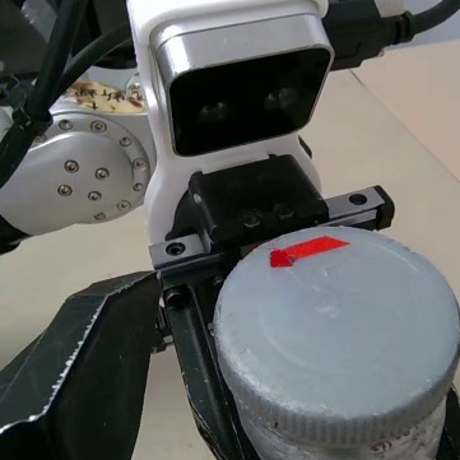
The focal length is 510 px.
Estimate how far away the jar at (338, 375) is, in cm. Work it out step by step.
Actual span ≈ 4.1 cm
Edge pixels: (221, 368), (451, 382)
Apparent span = √((451 - 221)² + (382 - 368)²) = 230 px
Depth = focal length × actual span / apparent span = 510 × 4.1 / 230 = 9.1 cm
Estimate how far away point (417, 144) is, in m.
0.512
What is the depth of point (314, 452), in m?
0.087
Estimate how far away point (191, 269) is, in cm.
14.1
